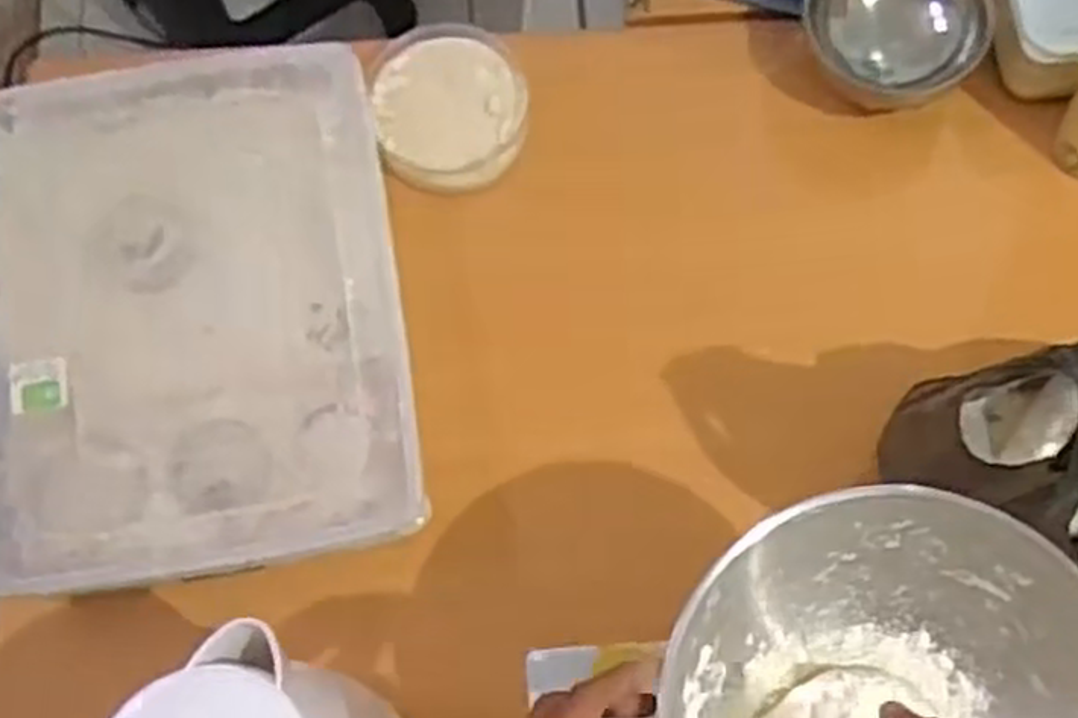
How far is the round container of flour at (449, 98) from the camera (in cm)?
81.5
